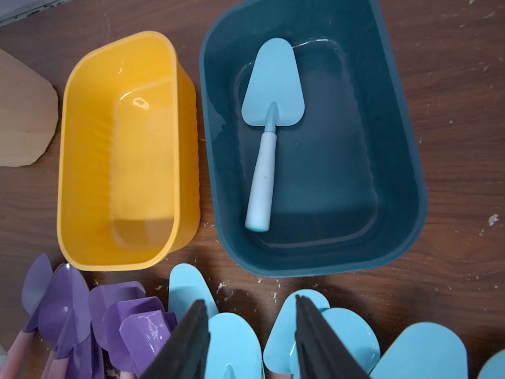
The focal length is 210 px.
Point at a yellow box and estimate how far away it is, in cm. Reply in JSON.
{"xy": [128, 184], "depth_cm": 32.1}
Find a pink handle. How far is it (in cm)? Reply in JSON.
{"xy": [18, 349], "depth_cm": 31.3}
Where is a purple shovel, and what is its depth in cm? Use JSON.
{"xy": [37, 279], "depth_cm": 33.1}
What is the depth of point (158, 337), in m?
0.233
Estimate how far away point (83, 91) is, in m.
0.284
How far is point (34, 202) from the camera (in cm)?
37.5
